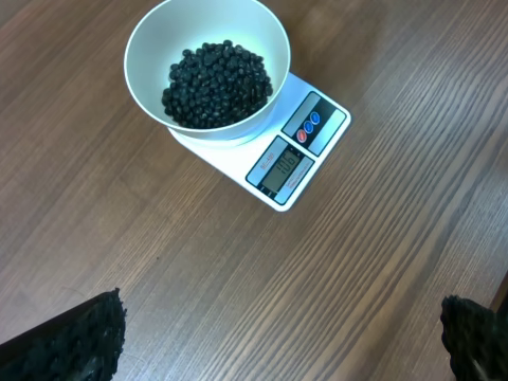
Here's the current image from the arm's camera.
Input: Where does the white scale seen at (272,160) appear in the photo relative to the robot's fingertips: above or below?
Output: above
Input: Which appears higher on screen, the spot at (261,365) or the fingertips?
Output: the fingertips
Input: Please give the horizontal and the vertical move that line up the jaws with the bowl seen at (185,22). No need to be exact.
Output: left: 12 centimeters; up: 7 centimeters
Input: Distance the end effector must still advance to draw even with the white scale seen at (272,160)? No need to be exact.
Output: about 31 centimeters
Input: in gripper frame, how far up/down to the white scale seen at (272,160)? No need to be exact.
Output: down: 7 centimeters
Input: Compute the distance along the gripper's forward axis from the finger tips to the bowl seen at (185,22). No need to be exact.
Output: about 36 centimeters
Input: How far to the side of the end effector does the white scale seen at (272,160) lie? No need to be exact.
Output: left: 2 centimeters
